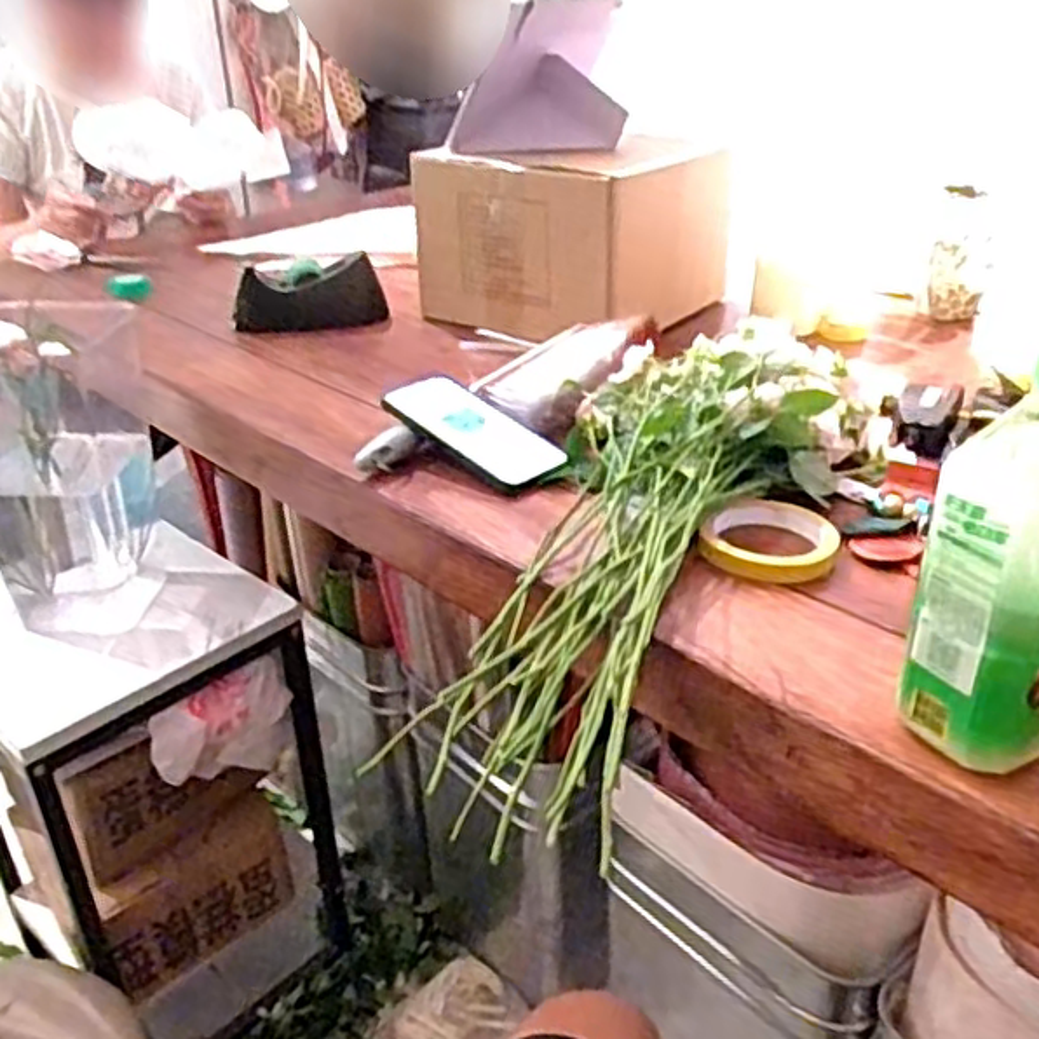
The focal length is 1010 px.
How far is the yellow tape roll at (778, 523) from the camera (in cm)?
70.8
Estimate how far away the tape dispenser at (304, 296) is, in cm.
118.3
